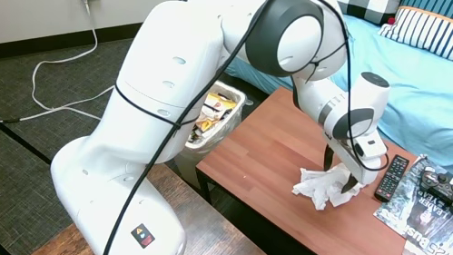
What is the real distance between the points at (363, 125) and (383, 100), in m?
0.077
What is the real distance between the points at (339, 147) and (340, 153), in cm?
1.7
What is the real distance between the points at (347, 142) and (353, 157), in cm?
5.2
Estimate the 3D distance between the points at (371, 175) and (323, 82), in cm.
25.6
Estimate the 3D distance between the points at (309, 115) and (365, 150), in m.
0.154
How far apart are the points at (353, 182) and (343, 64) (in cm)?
44.2
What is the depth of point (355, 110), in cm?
74.0
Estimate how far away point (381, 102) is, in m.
0.784
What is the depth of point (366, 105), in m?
0.761
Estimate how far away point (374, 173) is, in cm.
84.8
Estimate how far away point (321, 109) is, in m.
0.771
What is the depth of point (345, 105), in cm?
74.5
